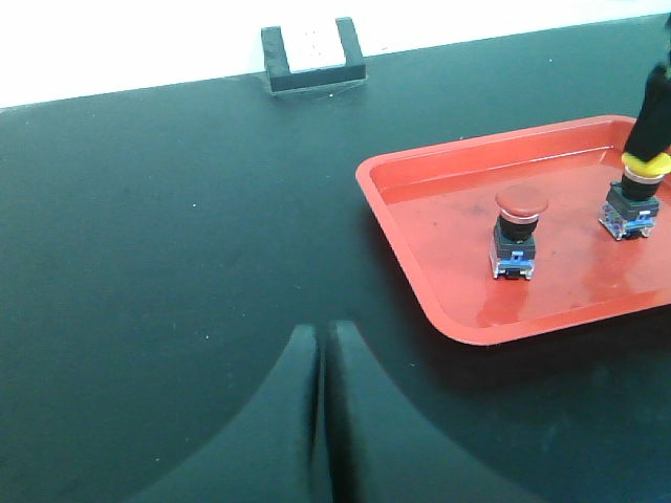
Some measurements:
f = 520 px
Query: Is point column 576, row 105 more in the foreground than point column 146, row 47?
Result: Yes
Query: the depth at point column 607, row 248? [centimeters] Tell me briefly.
Result: About 44.9 centimetres.
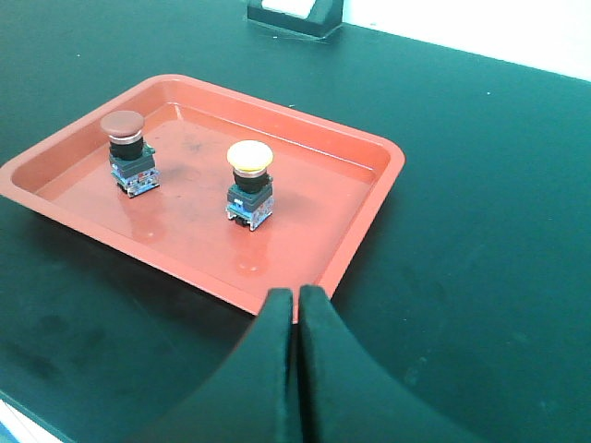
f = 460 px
Query: Is point column 555, row 167 more in the foreground than point column 265, row 88?
Result: Yes
Query: the depth at point column 220, row 53? [centimeters] Tell me briefly.
Result: About 70.4 centimetres.
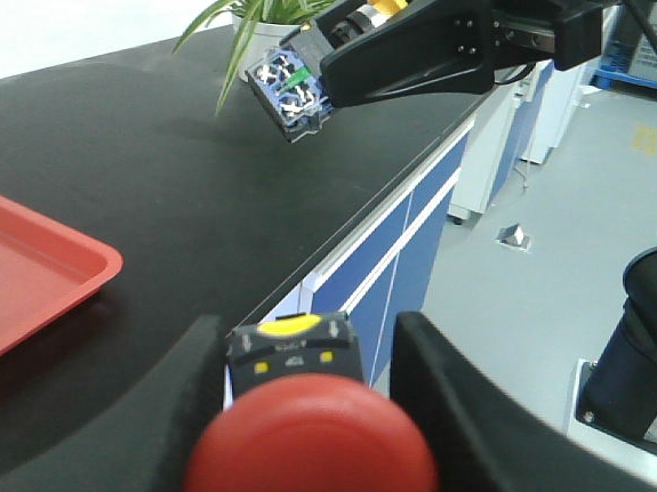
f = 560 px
Query: Is point column 552, row 281 more in the foreground than point column 98, row 47?
Result: No
Query: the depth at point column 211, row 488? [centimeters] Tell me briefly.
Result: About 6.3 centimetres.
